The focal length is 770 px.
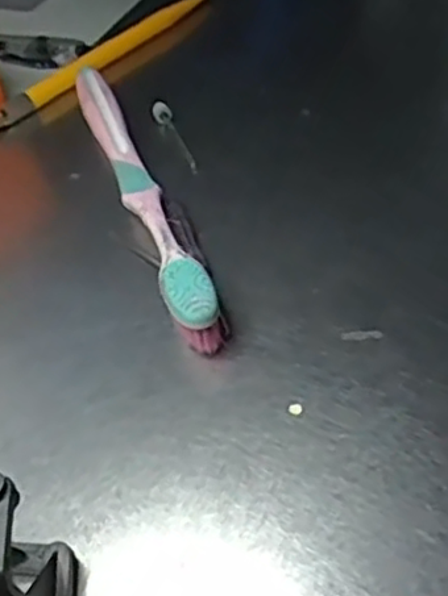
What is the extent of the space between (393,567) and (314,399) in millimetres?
53

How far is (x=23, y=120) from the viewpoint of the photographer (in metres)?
0.354

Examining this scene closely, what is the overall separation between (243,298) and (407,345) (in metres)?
0.055

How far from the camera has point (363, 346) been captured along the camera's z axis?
8.72 inches

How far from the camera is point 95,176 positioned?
0.303 m

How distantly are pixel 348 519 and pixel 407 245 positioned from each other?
0.335 ft

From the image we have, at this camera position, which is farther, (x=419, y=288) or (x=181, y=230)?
(x=181, y=230)

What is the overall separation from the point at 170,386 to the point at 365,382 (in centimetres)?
5.6

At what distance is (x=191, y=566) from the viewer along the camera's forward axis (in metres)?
0.181

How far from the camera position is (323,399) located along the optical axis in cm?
20.9

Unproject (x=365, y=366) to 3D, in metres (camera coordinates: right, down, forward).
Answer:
(0.040, 0.019, 0.216)

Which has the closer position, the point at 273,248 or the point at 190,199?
the point at 273,248

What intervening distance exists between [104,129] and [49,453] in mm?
147

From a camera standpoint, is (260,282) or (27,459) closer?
(27,459)

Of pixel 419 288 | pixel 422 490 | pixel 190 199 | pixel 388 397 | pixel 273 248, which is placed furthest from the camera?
pixel 190 199

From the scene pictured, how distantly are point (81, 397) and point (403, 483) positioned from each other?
0.318 ft

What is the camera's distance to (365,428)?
0.201m

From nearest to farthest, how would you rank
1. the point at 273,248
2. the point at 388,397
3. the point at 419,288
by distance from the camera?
the point at 388,397, the point at 419,288, the point at 273,248

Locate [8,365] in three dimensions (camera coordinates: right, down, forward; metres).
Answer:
(-0.067, 0.021, 0.244)

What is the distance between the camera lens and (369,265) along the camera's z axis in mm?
245

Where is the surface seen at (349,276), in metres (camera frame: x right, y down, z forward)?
(0.040, -0.007, 0.242)

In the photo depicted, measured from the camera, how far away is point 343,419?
0.671ft

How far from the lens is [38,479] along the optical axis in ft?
0.685
